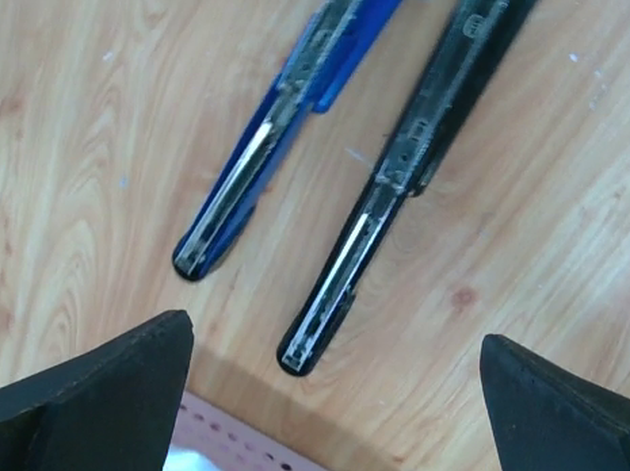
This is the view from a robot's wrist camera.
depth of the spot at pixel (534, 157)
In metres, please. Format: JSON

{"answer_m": 0.288}

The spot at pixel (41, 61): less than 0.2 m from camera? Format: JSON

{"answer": false}

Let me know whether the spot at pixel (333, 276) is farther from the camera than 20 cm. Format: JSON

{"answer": true}

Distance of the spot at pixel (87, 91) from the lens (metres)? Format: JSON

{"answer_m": 0.375}

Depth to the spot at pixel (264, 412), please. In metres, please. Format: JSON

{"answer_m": 0.393}

